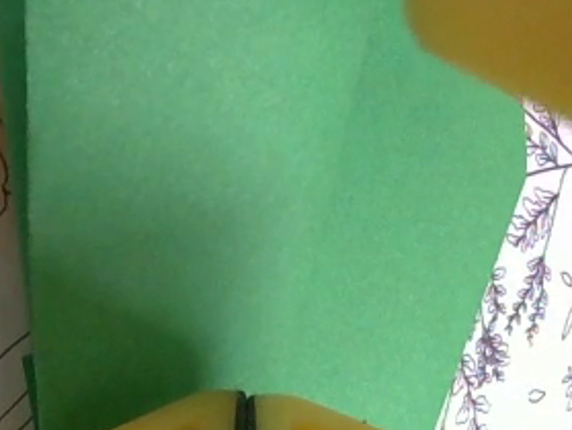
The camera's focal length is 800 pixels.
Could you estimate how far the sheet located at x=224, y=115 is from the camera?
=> 9.4 centimetres
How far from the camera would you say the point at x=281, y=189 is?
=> 10.3 centimetres
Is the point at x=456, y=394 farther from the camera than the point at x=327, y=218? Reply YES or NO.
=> YES
